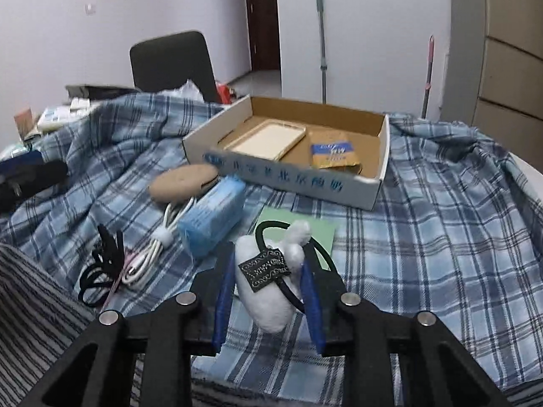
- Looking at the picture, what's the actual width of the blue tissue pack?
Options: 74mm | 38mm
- 38mm
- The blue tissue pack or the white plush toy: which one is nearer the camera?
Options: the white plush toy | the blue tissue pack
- the white plush toy
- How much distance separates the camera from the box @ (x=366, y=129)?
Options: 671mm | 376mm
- 376mm
